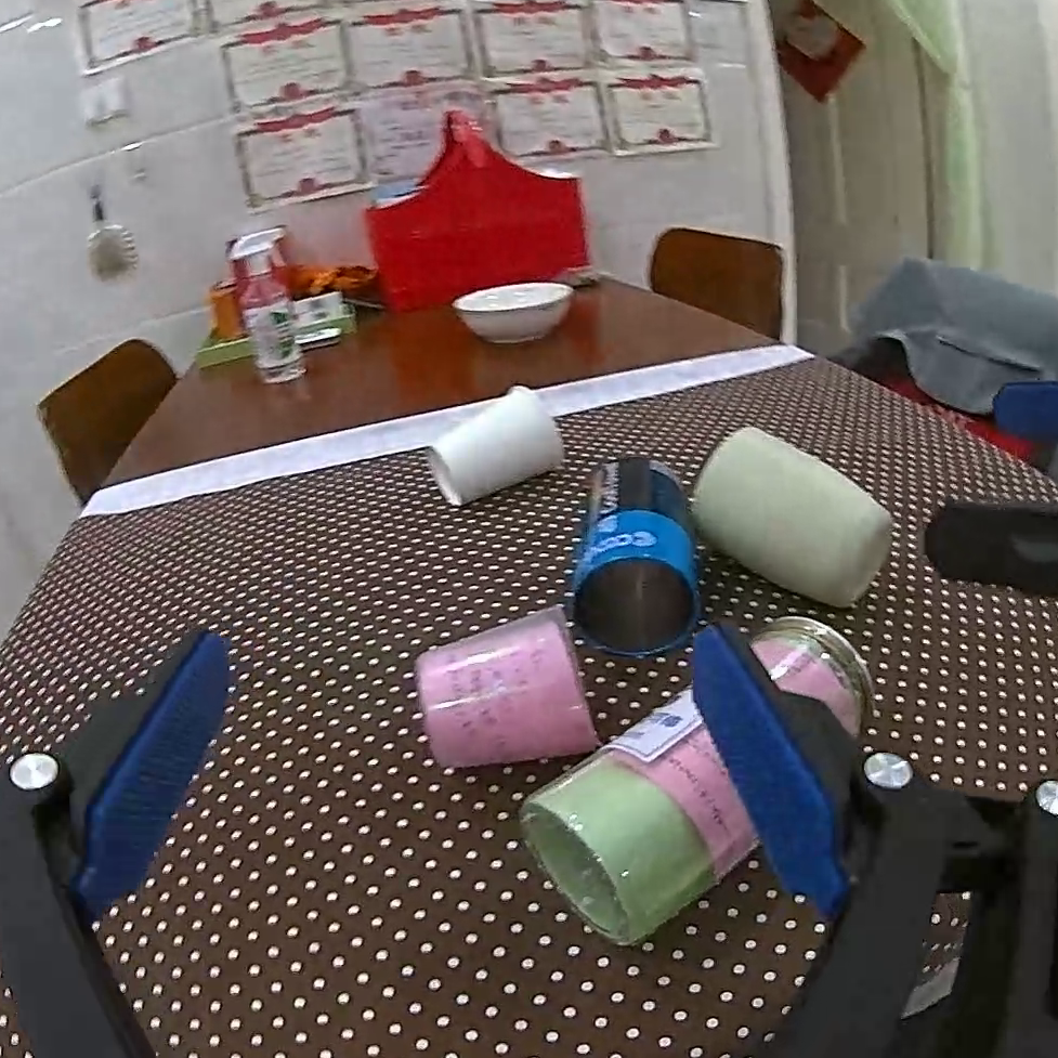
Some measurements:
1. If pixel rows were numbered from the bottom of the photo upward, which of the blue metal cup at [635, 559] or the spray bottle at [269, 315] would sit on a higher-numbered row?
The spray bottle
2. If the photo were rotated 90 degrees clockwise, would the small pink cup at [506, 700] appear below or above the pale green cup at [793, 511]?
Above
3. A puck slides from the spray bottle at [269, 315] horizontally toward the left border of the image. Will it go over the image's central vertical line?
No
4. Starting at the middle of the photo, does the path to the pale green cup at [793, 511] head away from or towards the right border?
Towards
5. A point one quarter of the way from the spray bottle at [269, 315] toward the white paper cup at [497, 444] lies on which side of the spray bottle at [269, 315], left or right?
Right
